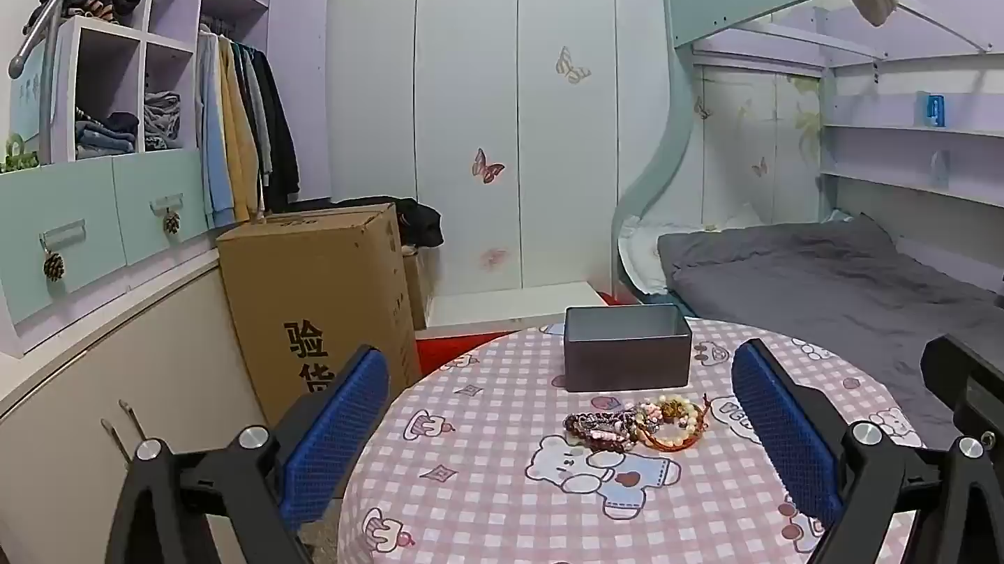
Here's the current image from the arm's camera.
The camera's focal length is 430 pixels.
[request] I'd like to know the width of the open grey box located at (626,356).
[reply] approx. 14.0 centimeters
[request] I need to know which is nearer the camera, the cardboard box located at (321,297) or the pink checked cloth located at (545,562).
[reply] the pink checked cloth
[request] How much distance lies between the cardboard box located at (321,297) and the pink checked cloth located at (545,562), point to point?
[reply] approx. 85.1 centimeters
